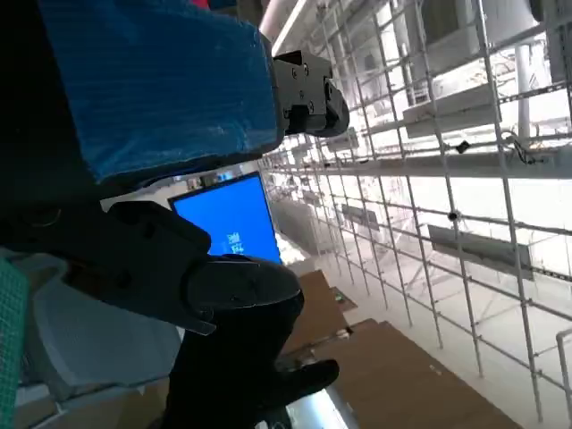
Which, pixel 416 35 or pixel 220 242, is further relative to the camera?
pixel 416 35

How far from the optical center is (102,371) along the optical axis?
113.2 cm

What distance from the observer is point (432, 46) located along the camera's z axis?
2915 millimetres

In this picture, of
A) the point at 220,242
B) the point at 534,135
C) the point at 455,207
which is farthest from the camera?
the point at 455,207

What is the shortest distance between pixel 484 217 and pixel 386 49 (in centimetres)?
187.0

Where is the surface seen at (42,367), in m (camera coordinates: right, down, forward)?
(-0.769, 0.479, 1.101)

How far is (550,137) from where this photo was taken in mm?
2277

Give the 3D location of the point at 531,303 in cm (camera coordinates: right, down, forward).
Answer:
(193.7, 68.2, 272.7)

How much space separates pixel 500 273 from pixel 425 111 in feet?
5.227

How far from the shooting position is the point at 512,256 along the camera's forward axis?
112.03 inches

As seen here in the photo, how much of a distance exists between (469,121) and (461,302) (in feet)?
5.734

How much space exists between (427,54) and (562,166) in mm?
1425

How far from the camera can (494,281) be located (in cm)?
309.1

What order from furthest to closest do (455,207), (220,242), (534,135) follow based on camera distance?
(455,207) → (534,135) → (220,242)

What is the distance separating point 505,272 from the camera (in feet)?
9.711

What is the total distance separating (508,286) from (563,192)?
98.1 centimetres

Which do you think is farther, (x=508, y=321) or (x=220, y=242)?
(x=508, y=321)

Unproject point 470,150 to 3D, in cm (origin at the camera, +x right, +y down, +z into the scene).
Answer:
(156.2, -55.7, 292.9)

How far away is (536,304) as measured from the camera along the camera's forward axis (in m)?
2.687

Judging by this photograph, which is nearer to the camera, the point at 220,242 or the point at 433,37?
the point at 220,242

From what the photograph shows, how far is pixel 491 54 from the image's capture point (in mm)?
2451

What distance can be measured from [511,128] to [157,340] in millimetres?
2683

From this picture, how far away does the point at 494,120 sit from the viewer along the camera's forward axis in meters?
2.589
